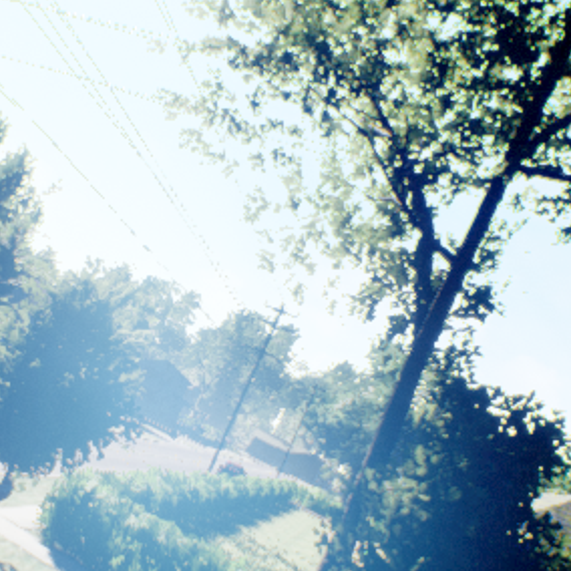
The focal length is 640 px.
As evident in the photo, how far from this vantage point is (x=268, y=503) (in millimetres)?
49753

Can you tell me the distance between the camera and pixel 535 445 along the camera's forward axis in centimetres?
1081

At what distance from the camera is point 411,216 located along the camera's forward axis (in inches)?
694

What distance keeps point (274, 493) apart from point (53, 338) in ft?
136

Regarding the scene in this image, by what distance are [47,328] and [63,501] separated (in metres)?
4.79

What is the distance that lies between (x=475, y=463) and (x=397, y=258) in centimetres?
936

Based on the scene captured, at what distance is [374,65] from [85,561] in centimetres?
1471

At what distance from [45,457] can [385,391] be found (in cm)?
7065

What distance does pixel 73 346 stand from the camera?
1239 centimetres

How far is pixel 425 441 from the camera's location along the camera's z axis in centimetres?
1154

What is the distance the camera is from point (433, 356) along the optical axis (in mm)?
11905

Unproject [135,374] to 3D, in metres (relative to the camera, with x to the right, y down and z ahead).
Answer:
(-2.94, 1.76, 12.01)

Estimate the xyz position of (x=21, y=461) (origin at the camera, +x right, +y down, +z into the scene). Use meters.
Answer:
(-5.69, 3.81, 12.75)

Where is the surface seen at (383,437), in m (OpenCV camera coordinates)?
(2.33, 4.00, 17.24)

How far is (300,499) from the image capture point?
68.0 metres

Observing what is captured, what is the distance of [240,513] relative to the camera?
124 feet

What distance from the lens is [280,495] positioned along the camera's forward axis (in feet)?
181
